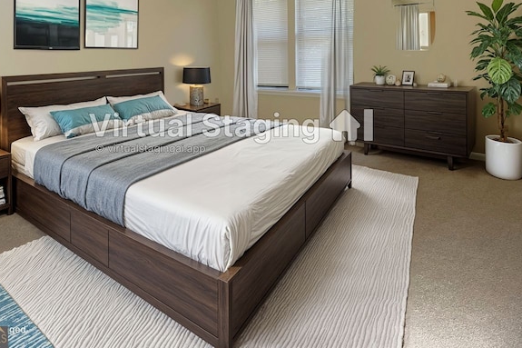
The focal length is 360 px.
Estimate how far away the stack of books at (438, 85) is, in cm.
420.7
